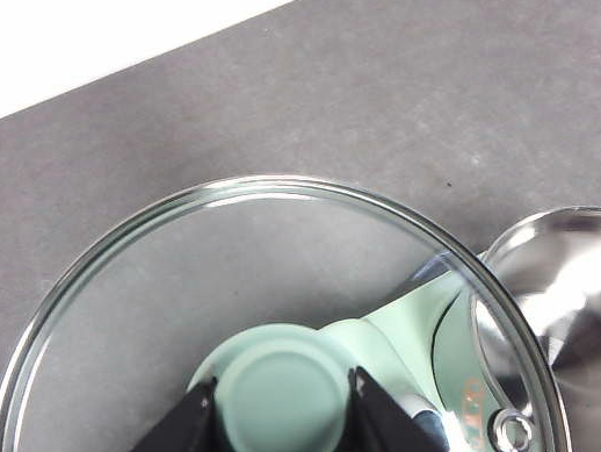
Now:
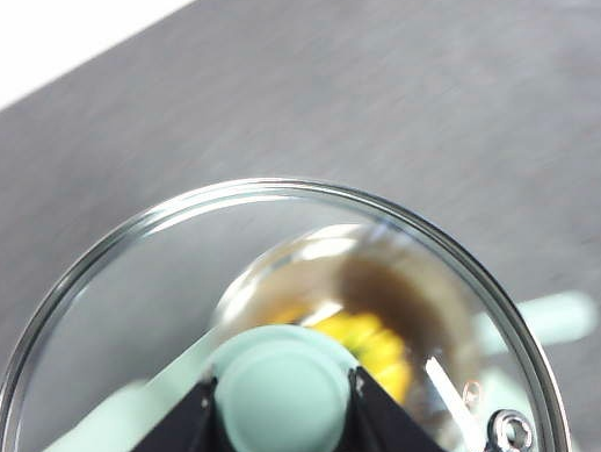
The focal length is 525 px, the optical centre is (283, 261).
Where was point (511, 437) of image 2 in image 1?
moved
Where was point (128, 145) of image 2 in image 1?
[337, 86]
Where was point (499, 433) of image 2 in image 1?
moved
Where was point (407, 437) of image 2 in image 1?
on the gripper
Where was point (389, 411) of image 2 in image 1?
on the gripper
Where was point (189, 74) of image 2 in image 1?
[407, 24]
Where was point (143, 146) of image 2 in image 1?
[352, 90]
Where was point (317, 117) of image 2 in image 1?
[538, 90]
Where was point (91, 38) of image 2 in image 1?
out of view
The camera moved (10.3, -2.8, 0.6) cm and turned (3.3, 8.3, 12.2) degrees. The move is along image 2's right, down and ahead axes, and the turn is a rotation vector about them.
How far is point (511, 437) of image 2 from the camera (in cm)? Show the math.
In image 1: it moved, so can't triangulate
Estimated depth: about 14.0 cm
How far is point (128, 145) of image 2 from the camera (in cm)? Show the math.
In image 1: (337, 86)
Lens distortion: small
With the camera's turn undone = (337, 86) rotated by (-3.3, -8.3, -12.2) degrees = (227, 119)
Parallax in x = 227 - 128 = 99 px
Pixels from centre = 227 - 283 = -56 px
Depth = (focal length * move right - pixels from centre * move ahead) / parallax = (525 * 10.3 - (-56) * 0.6) / 99 = (5407.5 - (-33.6)) / 99 = 5441.1 / 99 = 55.0 cm
